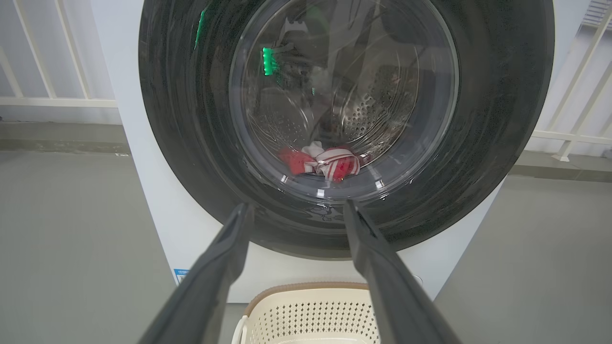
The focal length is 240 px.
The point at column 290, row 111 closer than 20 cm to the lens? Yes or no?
No
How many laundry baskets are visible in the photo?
There is one laundry basket.
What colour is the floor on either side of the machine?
The floor is grey.
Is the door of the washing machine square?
No, it is round.
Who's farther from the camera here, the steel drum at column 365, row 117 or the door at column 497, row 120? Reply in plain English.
Depth comparison of the steel drum at column 365, row 117 and the door at column 497, row 120: the farther is the steel drum.
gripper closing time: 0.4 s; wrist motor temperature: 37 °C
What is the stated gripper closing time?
The stated gripper closing time is 0.4 s.
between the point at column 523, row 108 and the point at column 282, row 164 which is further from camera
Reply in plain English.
Comparing the point at column 523, row 108 with the point at column 282, row 164, the object at greater depth is the point at column 282, row 164.
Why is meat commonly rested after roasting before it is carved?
Resting allows the meat to retain more of its juices when it is carved.
